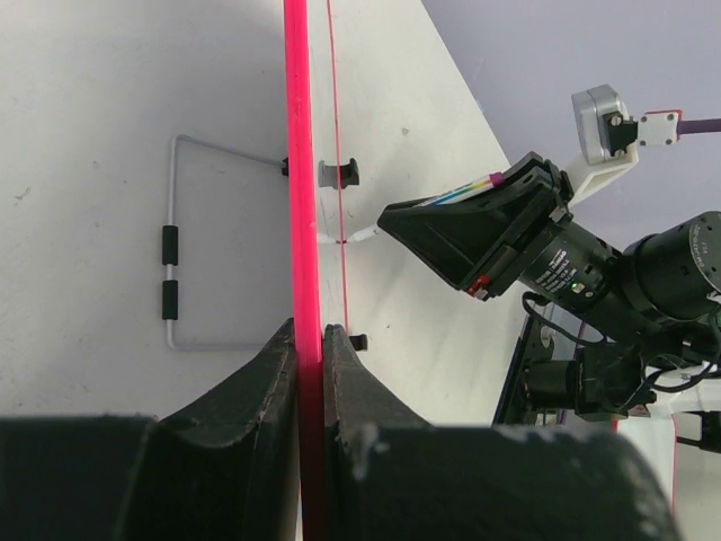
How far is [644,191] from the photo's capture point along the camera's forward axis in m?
0.727

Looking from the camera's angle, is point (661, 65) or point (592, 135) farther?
point (661, 65)

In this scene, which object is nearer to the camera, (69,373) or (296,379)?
(296,379)

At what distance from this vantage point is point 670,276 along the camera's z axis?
0.995ft

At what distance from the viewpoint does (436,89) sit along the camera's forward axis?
2.012 feet

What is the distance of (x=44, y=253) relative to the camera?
265 mm

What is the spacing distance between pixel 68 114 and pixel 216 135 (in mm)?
104

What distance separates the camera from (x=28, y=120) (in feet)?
0.884

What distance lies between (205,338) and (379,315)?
0.611ft

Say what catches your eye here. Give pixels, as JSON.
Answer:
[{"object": "thin white wire stand", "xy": [168, 259]}]

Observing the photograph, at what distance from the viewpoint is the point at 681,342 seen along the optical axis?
0.352 metres

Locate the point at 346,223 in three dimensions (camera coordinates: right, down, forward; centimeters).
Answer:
(-1.4, -4.3, 45.5)

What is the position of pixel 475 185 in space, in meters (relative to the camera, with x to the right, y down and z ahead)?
(0.084, -0.062, 0.364)

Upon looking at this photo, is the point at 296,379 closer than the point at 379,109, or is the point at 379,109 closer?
the point at 296,379

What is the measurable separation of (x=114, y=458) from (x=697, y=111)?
762 mm

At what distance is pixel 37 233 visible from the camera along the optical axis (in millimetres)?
264

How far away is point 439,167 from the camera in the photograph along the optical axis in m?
0.591

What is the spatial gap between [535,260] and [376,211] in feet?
0.635
